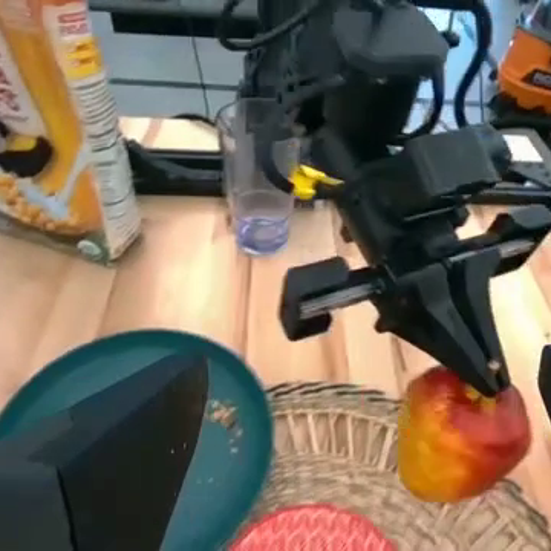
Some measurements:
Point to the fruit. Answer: <461, 433>
